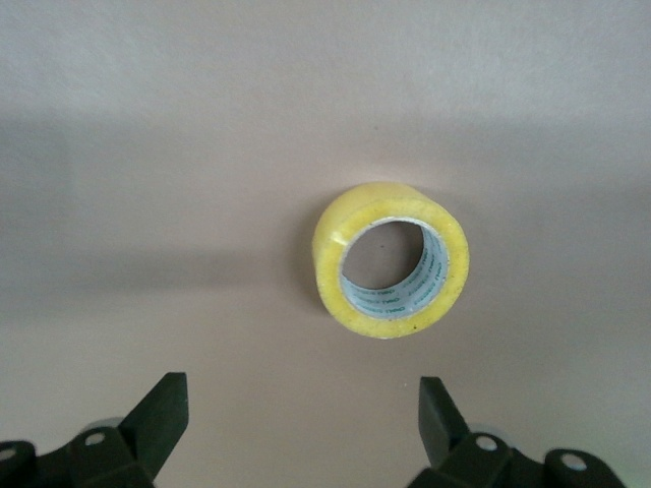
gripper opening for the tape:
0.12 metres.
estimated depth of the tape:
0.30 metres.
